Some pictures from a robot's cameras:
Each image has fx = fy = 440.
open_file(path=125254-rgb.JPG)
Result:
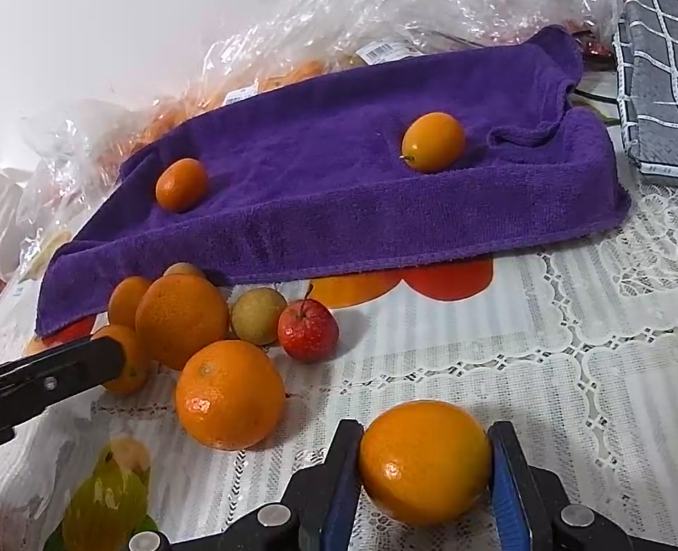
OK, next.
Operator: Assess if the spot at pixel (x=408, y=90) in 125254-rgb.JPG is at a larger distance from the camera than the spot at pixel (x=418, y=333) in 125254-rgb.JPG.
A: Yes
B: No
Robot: A
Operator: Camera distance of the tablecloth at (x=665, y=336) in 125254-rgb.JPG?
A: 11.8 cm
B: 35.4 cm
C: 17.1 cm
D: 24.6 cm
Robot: A
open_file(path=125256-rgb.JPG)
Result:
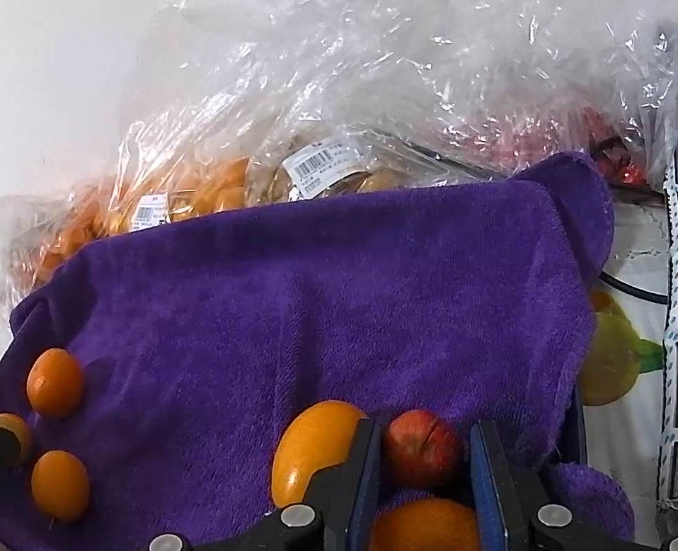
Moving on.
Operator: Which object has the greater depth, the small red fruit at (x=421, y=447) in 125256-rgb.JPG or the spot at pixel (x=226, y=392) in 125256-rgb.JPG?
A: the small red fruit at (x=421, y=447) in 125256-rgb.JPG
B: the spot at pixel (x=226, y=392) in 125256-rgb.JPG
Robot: B
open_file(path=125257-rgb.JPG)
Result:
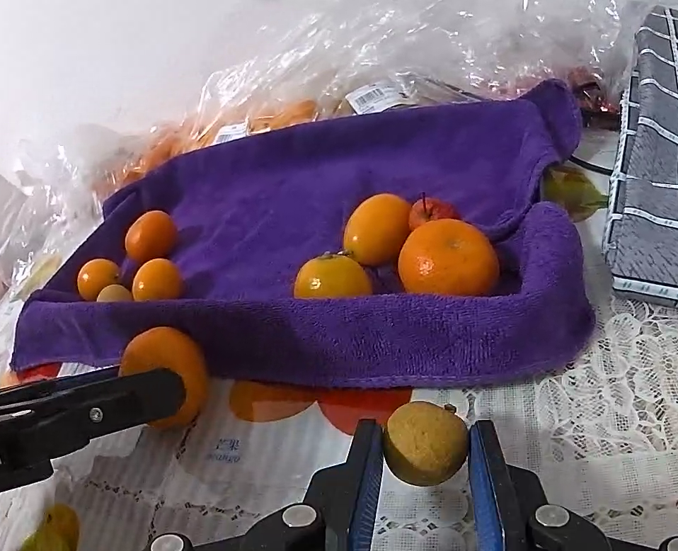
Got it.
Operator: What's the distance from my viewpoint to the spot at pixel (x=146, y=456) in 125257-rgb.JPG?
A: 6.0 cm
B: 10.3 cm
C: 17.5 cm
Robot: C
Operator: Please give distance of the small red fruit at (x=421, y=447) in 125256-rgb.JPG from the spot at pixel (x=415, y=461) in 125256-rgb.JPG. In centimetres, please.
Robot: 0.4 cm
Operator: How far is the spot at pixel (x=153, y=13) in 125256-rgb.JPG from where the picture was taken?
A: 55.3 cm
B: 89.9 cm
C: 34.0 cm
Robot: C
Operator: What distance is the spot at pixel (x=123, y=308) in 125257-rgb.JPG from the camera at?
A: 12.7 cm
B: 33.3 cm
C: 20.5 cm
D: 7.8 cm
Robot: C
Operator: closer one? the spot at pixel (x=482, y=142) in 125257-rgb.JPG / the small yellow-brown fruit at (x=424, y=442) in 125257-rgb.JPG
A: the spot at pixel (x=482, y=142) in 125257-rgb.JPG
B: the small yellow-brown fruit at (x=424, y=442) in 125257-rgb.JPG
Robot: B
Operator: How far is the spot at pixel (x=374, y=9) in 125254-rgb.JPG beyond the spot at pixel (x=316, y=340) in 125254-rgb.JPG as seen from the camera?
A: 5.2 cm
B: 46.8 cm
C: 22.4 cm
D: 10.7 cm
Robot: C
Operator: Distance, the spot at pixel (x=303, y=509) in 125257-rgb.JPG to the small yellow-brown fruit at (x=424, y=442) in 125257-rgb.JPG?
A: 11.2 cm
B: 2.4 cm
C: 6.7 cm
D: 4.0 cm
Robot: D
